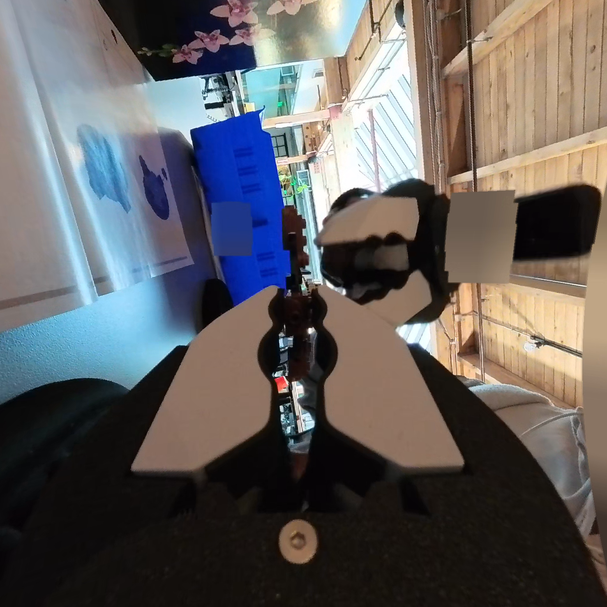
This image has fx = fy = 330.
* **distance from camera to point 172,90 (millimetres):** 413
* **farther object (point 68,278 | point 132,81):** point 132,81
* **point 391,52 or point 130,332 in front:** point 130,332
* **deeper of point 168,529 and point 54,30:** point 54,30
